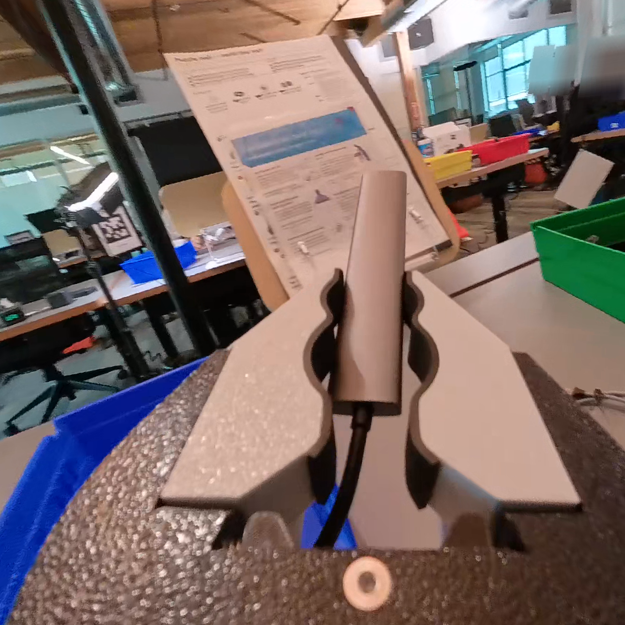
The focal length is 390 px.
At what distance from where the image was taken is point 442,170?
208.6 centimetres

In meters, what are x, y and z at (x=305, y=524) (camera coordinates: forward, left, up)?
(0.322, 0.003, -0.174)

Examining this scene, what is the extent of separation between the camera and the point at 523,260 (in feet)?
2.454

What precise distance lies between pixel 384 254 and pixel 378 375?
5.0cm

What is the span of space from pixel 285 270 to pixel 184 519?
0.510 metres

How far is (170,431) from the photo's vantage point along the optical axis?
8.0cm

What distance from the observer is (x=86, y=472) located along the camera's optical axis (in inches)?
17.35

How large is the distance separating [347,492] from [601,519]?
0.196ft

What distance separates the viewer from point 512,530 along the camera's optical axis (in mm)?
57

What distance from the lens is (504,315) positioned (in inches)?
22.25

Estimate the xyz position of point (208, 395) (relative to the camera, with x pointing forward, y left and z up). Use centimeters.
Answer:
(8.7, 2.1, -1.8)

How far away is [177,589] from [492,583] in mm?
40

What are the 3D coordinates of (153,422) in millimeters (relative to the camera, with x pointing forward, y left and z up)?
(82, 30, -22)

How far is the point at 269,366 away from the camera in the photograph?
93mm

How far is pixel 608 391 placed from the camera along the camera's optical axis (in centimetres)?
34.9

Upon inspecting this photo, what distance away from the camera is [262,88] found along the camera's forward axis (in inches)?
25.29

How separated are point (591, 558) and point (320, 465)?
0.044 metres
